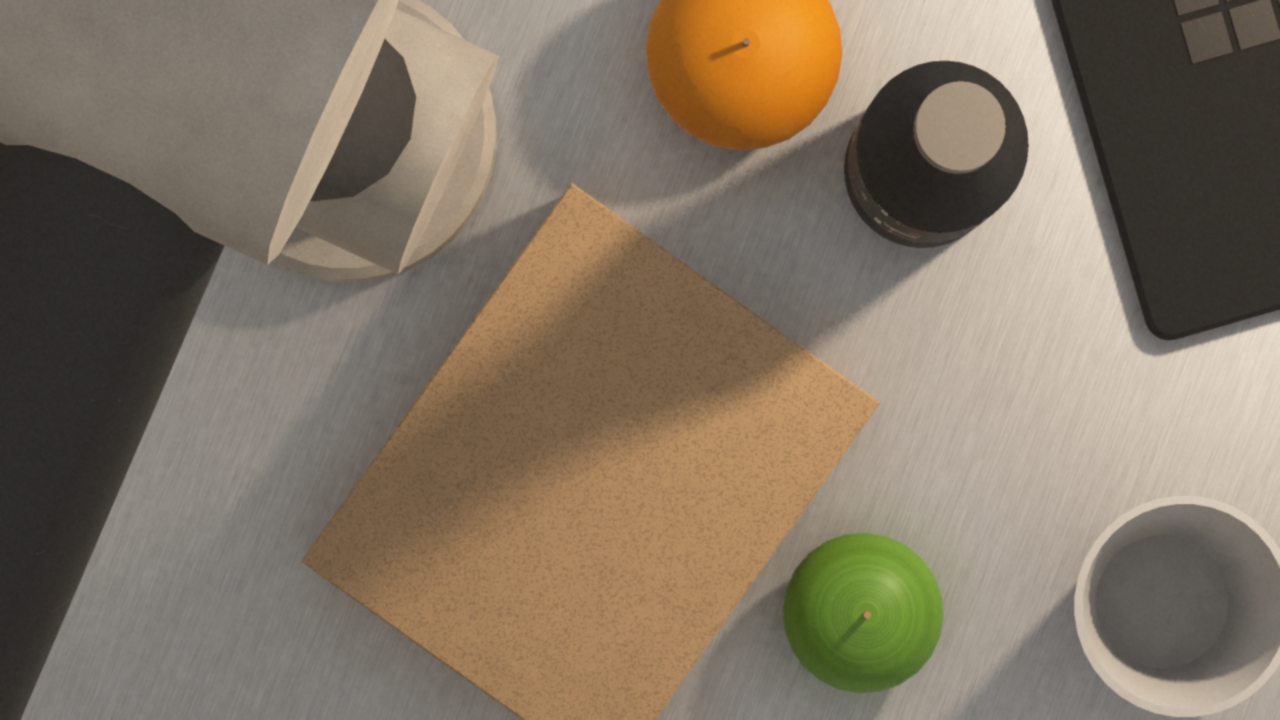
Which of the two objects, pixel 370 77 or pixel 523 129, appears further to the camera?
pixel 523 129

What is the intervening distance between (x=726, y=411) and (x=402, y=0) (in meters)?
0.20

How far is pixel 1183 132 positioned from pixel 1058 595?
182mm

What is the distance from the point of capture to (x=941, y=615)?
194.4 cm

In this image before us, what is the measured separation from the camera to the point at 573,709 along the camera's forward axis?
6.310 ft

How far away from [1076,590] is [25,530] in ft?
2.06

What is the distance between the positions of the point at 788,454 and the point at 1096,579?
0.426 ft

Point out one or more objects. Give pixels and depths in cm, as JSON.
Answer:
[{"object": "bottle", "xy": [935, 154], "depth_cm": 175.3}]

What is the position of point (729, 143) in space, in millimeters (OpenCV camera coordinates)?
(33, -81, 1942)

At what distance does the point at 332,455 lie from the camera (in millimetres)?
1981

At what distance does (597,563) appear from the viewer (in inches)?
75.77

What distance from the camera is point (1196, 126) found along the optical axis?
1973mm

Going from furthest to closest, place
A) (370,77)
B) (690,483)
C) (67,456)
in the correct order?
(690,483) → (370,77) → (67,456)

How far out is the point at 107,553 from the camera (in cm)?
198.0

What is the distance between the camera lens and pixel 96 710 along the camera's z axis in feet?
6.49

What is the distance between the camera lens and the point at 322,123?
4.260 feet

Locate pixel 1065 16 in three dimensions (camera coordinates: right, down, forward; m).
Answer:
(0.161, -0.130, 1.974)

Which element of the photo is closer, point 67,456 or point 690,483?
point 67,456
